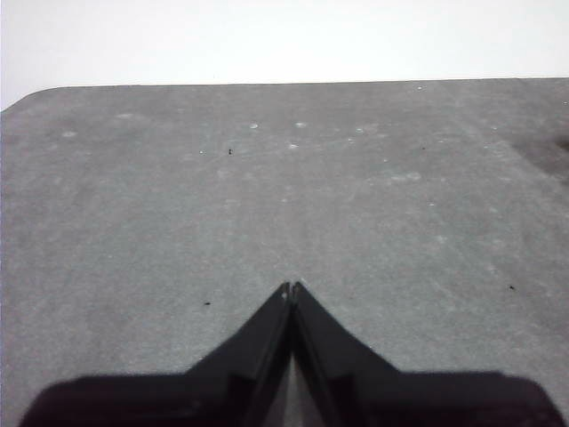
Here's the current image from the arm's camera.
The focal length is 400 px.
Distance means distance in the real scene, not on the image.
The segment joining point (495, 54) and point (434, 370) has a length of 64.4 cm.
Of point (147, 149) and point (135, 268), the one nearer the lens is point (135, 268).
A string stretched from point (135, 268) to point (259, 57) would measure 48.1 cm.
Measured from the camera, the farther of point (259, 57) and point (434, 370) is point (259, 57).
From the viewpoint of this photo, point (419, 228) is 35.3 cm away.
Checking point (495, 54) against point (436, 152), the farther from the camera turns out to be point (495, 54).
